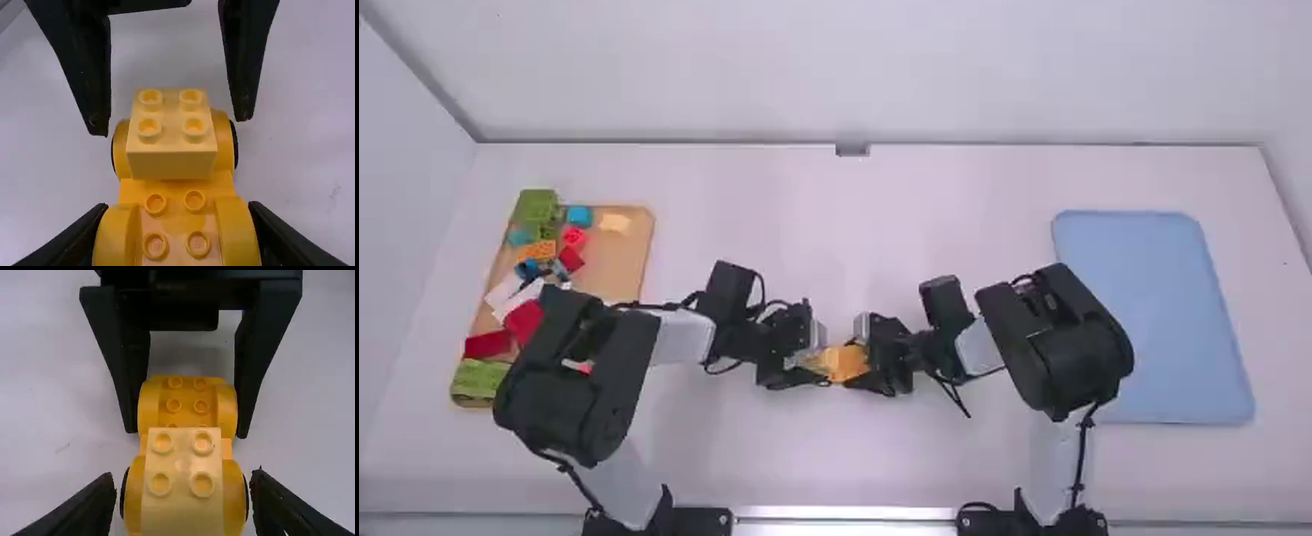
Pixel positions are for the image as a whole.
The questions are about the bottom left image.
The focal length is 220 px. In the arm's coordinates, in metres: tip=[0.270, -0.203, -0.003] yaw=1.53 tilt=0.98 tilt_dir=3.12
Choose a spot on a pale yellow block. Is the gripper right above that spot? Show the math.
Pale yellow block: pixel (182, 483)
Going straight down, the gripper lands at: (183, 483)
Error right in the picture: about 0.000 m
Error up in the picture: about 0.000 m
Picture right, in the arm's axes = (cos(yaw), sin(yaw)) = (cos(1.53), sin(1.53)) = (0.041, 0.999)
Picture up, in the arm's axes = (-sin(yaw), cos(yaw)) = (-0.999, 0.041)
Move = error right * picture right + error up * picture up = 0.000 * (0.041, 0.999) + 0.000 * (-0.999, 0.041) = (0.000, 0.000) m
New position = tip + move = (0.270, -0.203) + (0.000, 0.000) = (0.270, -0.203) m
Distance to move = sqrt(0.000^2 + 0.000^2) = 0.000 m
Lined up (within 0.02 m)? 0.000 < 0.02, so yes
